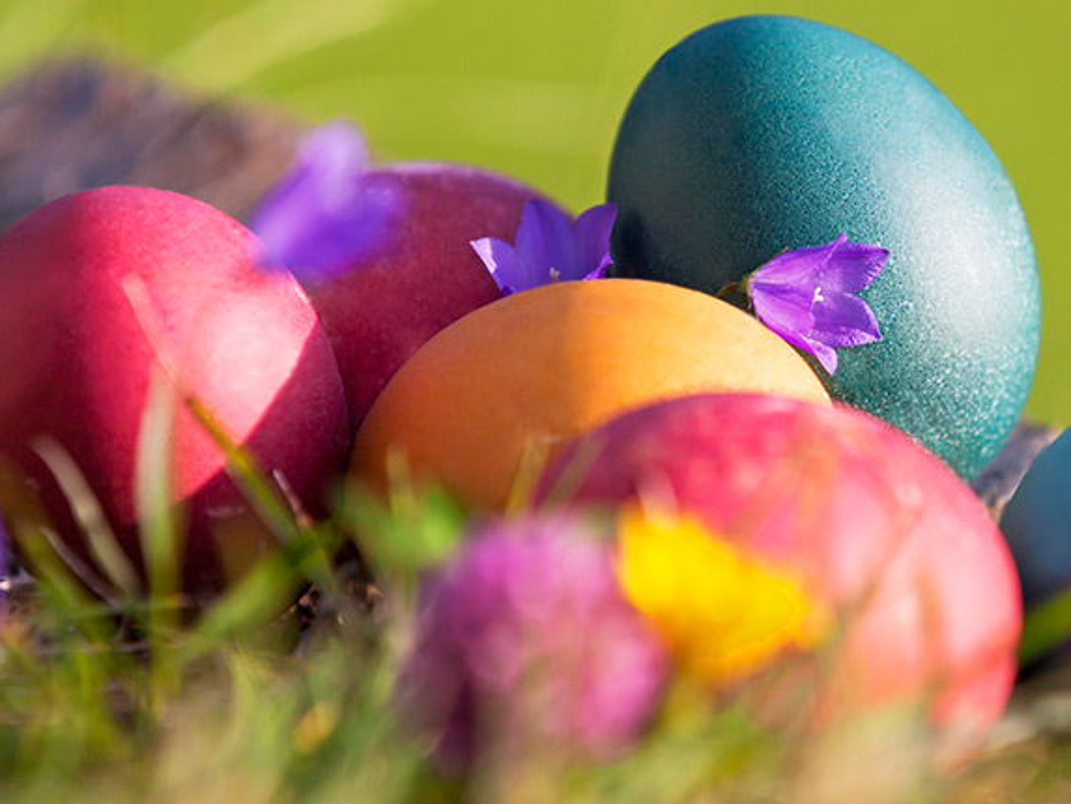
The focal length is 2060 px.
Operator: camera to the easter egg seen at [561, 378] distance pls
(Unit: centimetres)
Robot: Around 22.0 centimetres.
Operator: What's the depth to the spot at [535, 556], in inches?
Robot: It's about 7.0 inches away.
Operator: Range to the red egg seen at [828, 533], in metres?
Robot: The depth is 0.191 metres.
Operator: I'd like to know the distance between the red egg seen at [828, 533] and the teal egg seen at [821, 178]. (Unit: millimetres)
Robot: Just about 73 millimetres.
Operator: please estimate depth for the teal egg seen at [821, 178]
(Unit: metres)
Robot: About 0.254 metres.
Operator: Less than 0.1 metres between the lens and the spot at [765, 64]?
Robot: Nope.
